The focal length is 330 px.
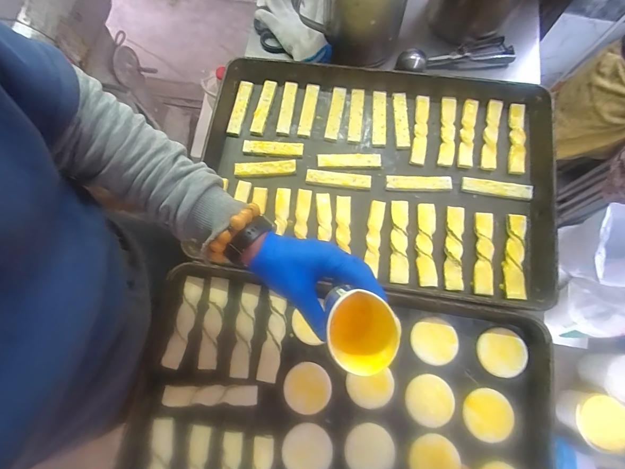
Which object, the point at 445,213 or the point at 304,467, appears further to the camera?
the point at 445,213

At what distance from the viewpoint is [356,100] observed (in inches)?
25.05

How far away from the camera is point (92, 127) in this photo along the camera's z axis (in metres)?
0.31

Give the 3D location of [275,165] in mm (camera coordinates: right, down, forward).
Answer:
(-67, -127, 599)

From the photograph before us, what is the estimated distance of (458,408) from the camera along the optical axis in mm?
490

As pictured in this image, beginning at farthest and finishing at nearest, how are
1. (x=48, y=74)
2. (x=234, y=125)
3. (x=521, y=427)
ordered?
(x=234, y=125), (x=521, y=427), (x=48, y=74)

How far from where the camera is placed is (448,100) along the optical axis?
61.7cm

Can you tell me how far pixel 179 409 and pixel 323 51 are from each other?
26.70 inches

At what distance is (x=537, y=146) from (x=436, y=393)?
458 millimetres

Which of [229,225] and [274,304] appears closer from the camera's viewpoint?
[229,225]

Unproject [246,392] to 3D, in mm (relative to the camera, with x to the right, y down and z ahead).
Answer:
(-101, 243, 502)

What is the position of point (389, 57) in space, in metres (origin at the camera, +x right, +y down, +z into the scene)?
(0.159, -0.367, 0.678)

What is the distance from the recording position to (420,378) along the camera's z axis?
504mm

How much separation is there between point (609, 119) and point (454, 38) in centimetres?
152.9

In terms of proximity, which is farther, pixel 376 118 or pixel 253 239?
pixel 376 118

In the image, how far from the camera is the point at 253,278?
54.5 centimetres

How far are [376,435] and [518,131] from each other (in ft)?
1.89

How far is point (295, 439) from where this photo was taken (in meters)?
0.48

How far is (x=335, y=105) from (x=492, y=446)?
0.61m

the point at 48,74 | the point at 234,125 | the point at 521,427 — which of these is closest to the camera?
the point at 48,74

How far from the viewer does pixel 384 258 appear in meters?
0.55

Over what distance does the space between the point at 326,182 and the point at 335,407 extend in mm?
369

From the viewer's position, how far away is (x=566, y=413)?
1741 mm
